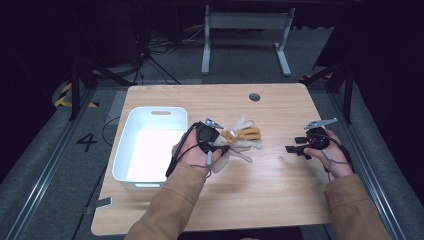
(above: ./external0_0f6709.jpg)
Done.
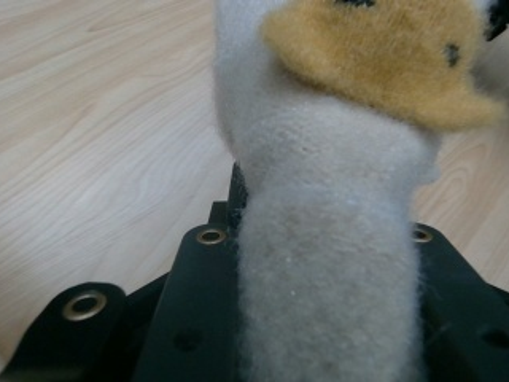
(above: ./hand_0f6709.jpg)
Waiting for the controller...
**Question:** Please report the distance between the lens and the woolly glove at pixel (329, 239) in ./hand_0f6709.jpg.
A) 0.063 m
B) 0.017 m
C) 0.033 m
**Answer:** A

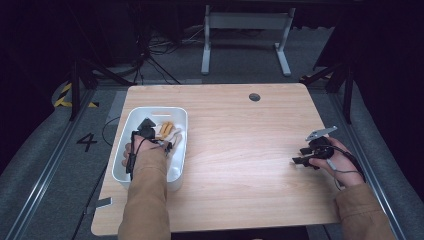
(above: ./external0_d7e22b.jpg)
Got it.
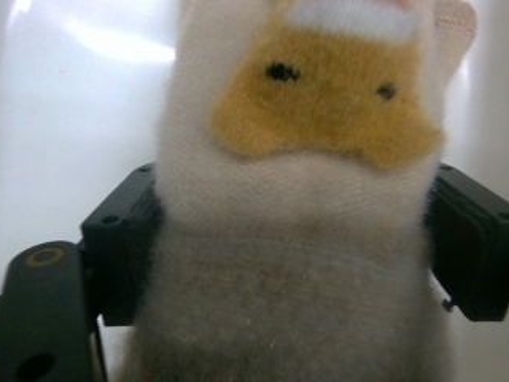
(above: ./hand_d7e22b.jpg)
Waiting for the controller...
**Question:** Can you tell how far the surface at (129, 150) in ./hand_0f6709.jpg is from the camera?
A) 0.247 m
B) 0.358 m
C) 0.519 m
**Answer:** A

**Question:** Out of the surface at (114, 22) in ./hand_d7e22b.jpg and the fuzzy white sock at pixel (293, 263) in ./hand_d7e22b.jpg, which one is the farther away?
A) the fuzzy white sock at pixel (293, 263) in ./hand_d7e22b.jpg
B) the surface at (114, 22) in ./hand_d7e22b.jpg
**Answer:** B

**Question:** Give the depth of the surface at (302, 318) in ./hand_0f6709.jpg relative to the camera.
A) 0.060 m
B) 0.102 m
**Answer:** A

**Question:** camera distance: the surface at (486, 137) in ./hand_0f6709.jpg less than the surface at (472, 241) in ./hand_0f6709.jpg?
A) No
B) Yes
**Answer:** A

